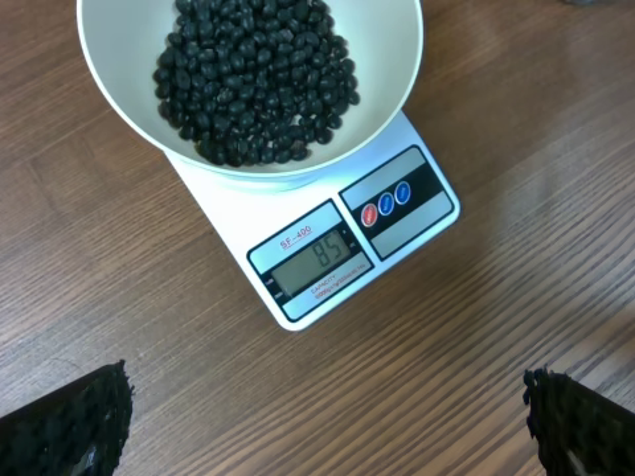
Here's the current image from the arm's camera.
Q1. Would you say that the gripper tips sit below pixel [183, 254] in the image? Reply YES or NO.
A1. YES.

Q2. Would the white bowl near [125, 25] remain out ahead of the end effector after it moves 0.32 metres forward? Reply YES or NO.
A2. NO

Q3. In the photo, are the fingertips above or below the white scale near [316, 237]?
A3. In the photo, the fingertips are below the white scale near [316, 237].

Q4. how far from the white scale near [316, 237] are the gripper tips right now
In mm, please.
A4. About 192 millimetres straight-line.

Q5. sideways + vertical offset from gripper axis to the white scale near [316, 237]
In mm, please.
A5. Move the gripper 15 millimetres to the left and 52 millimetres down.

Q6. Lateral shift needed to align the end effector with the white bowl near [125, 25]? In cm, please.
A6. 11.6 centimetres to the left, approximately.

